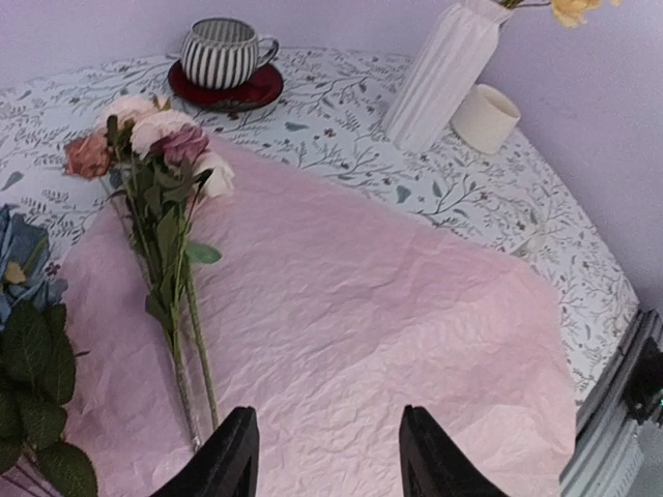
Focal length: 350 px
- Tell me how far into the scene the spot at <416, 60> sits, measured from the camera. Measure in m.
= 0.397
- need distance the spot at <123, 403> to the crinkled lilac-pink paper sheet at <395, 311>
Measure in m.
= 0.249
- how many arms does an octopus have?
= an octopus has eight arms.
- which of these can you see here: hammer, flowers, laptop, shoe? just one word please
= flowers
- Please tell me the depth of the crinkled lilac-pink paper sheet at <395, 311> as seen from the camera. Measure in m.
= 0.327
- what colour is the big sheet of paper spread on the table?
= pale pink
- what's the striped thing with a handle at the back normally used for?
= drinking tea or coffee
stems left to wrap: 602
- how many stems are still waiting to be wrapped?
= there are 602 stems left to wrap.
